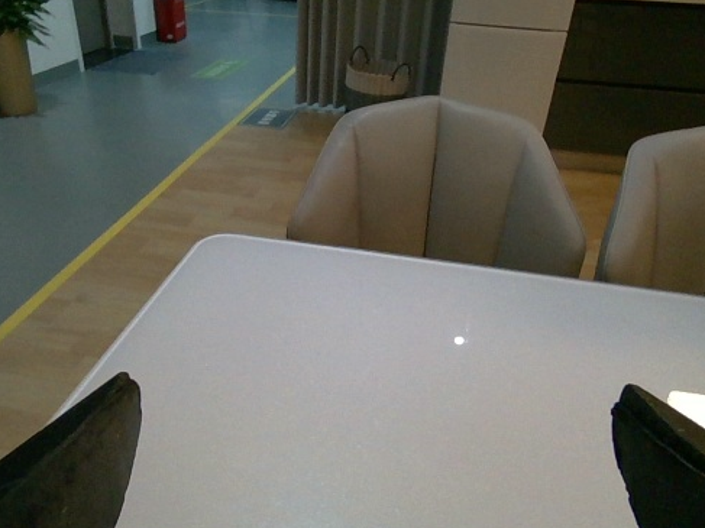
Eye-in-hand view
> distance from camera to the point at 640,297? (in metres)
0.820 metres
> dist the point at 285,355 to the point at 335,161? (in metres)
0.335 metres
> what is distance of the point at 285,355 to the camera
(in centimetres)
63.9 centimetres
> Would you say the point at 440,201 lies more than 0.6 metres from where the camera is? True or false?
true
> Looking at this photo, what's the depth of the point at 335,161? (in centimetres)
85.4 centimetres
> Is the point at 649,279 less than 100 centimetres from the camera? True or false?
true
